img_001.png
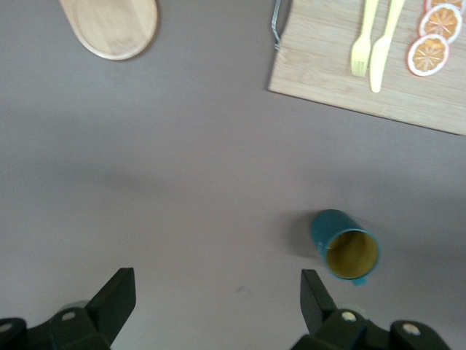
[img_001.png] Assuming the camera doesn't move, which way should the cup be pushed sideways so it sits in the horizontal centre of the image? Left
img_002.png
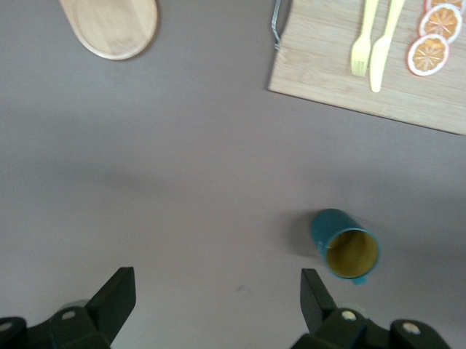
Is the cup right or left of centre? Right
